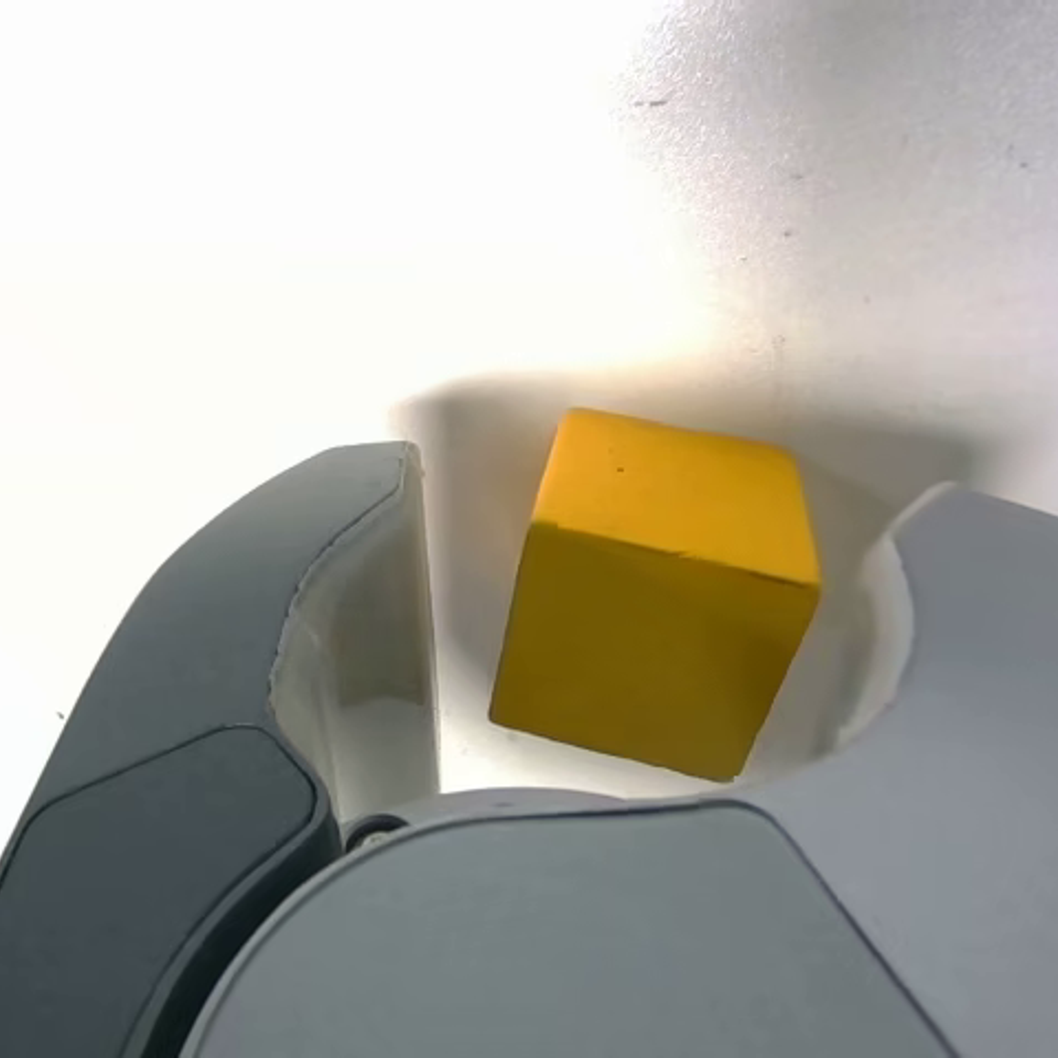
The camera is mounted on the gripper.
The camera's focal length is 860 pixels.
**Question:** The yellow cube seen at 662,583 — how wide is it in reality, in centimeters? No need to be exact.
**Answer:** ~4 cm.

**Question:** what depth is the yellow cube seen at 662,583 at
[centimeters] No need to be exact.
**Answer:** ~12 cm.

